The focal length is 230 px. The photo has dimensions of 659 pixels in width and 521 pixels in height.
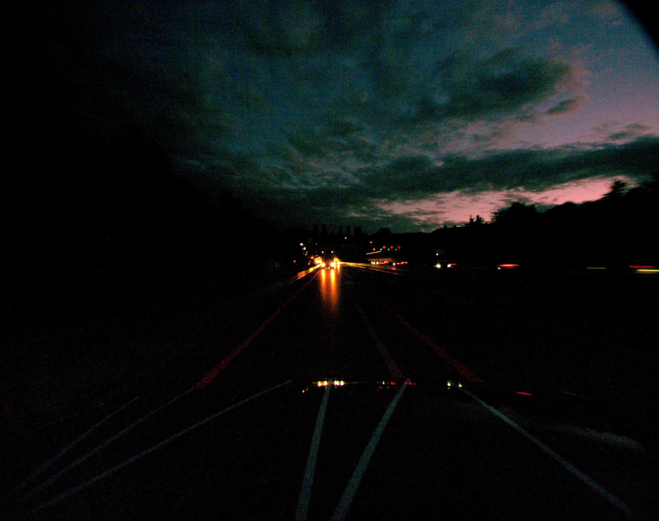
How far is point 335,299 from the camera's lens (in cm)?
980

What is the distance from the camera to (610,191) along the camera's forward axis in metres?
37.7

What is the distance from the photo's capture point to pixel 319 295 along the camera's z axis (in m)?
11.2

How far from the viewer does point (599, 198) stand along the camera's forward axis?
38.9 metres

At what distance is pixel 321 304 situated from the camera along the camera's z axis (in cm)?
885

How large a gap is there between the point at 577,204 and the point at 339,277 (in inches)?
2271

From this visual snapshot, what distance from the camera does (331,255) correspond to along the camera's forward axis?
153 feet

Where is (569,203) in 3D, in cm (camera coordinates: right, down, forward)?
(4918, -1230, 4774)

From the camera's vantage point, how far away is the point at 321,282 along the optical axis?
57.2 ft

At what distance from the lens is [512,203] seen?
59.0 m

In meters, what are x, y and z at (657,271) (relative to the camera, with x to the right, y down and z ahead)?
(28.53, 0.72, 20.23)

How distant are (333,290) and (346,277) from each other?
8196 millimetres

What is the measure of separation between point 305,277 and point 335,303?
14.4 meters

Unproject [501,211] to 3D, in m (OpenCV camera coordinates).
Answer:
(50.03, -15.08, 67.89)

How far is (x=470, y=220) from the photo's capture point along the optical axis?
7135cm
